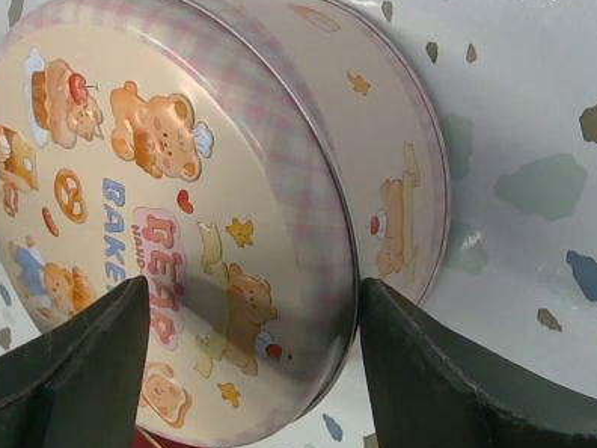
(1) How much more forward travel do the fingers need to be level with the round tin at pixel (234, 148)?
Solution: 8 mm.
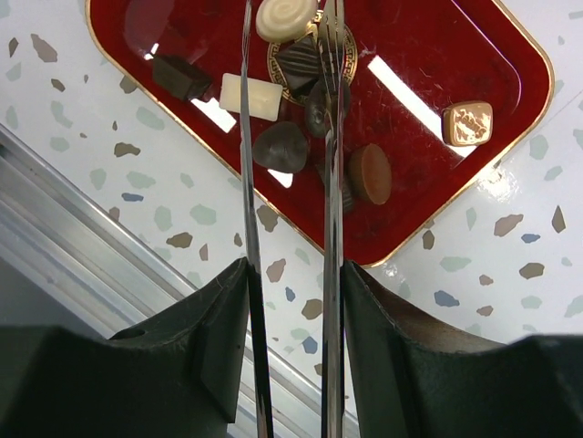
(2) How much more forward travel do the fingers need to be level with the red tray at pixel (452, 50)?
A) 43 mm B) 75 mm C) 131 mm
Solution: C)
